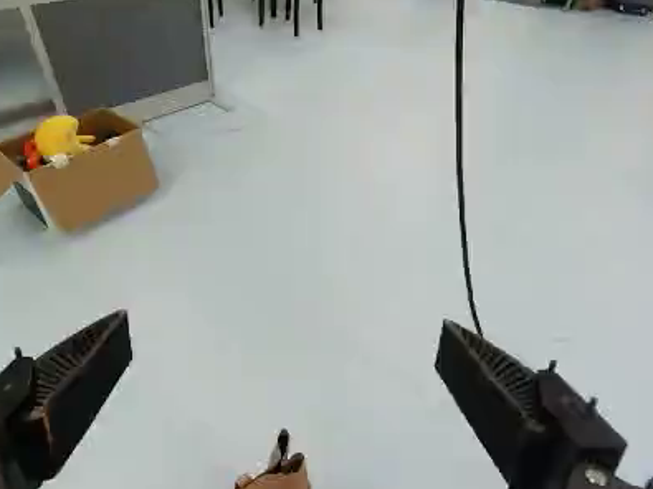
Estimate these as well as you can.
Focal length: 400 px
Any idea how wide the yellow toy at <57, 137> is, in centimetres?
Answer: I'd put it at 18 cm.
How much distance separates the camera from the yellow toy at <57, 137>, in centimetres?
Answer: Approximately 144 cm.
